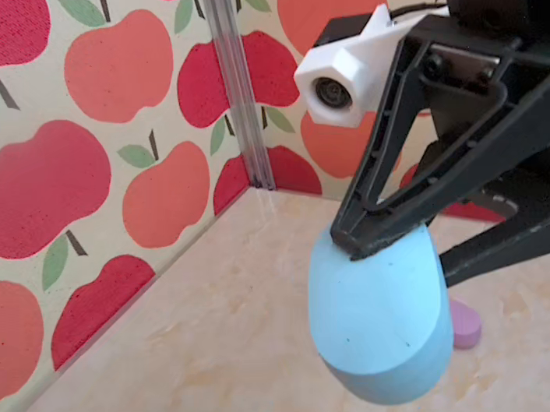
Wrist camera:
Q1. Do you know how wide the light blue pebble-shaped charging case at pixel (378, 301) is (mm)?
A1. For the light blue pebble-shaped charging case at pixel (378, 301), the width is 38 mm.

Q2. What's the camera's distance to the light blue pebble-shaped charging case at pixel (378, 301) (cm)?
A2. The light blue pebble-shaped charging case at pixel (378, 301) has a depth from the camera of 13.8 cm.

